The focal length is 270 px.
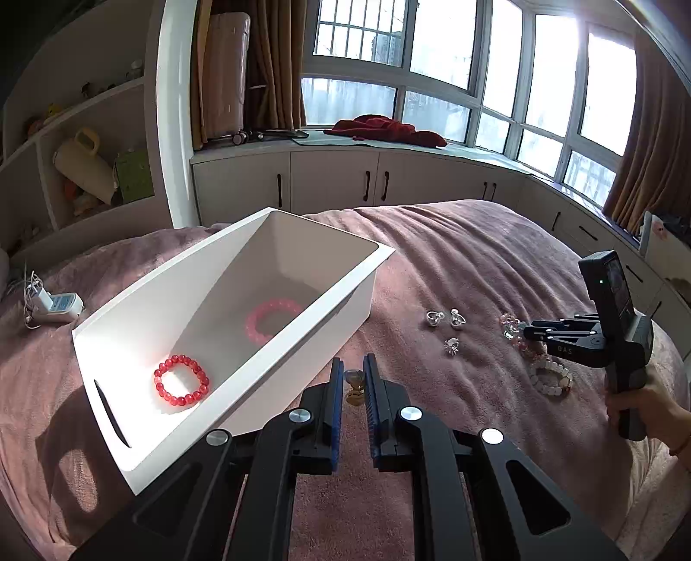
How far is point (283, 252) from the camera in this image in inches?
13.99

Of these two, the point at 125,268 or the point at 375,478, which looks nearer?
the point at 375,478

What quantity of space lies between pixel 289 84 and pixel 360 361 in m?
1.260

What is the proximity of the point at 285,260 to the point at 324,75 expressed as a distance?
1.380 m

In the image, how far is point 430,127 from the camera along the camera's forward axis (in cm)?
153.2

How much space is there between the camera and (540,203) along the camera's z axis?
3.949 feet

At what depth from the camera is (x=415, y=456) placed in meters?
0.061

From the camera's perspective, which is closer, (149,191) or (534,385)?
(534,385)

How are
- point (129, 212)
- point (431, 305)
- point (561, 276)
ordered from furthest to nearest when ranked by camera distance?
point (129, 212), point (561, 276), point (431, 305)

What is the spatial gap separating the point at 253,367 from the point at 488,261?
40.7 cm

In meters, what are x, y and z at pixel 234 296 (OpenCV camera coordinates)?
(-0.146, -0.002, 0.319)

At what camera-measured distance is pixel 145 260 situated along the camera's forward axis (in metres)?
0.370

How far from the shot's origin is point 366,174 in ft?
3.203

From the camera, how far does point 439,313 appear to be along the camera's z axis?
1.073 ft

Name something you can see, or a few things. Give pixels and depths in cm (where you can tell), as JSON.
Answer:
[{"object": "pink bead bracelet", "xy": [272, 319]}, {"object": "white bin", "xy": [337, 311]}, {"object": "small gold-toned trinket", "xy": [355, 386], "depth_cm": 12.4}, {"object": "red bead bracelet", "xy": [182, 380]}, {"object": "white charger", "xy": [61, 302]}]

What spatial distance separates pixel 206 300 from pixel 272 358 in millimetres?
180

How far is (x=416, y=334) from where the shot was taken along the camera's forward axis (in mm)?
301

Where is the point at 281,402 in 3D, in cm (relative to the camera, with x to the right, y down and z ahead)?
(-5.7, 8.9, 21.0)
